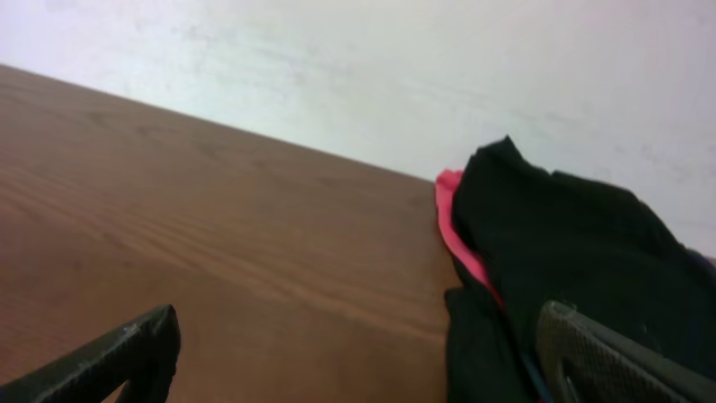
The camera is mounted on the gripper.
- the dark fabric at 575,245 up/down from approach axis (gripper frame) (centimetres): 15.9 down
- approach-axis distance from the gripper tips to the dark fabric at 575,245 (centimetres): 30.2
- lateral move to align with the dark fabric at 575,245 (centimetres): 26.4 to the right
